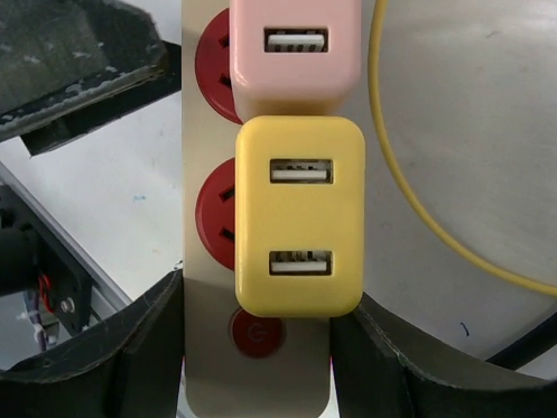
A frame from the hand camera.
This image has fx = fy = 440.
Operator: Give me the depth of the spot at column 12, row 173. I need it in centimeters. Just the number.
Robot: 45.7
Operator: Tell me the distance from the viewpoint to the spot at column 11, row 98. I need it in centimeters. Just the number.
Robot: 9.0
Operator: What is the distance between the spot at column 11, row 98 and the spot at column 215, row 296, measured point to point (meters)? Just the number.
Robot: 0.073
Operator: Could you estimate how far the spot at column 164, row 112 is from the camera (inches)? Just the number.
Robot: 10.1
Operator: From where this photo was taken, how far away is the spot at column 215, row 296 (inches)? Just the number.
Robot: 5.1
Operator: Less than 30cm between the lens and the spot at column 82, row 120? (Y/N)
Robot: Y.
